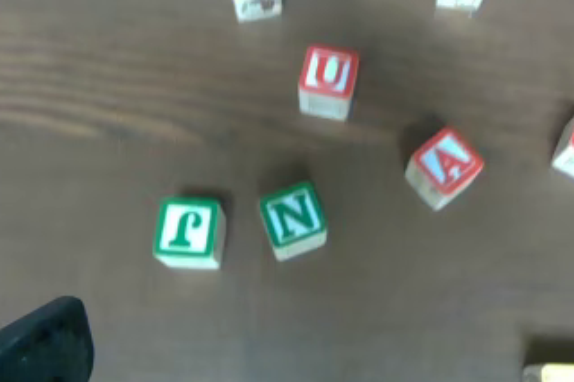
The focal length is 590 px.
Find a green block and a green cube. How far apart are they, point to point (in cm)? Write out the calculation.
Green block: at (287, 207), depth ≈ 30.3 cm
Green cube: at (192, 223), depth ≈ 29.8 cm
Gap in the image plane ≈ 4.9 cm
Depth gap = 30.3 - 29.8 = 0.5 cm
Distance = √(gap in the image plane² + depth gap²) = √(4.9² + 0.5²) = 4.9 cm
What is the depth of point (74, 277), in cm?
31.3
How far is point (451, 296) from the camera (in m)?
0.319
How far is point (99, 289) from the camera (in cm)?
31.1
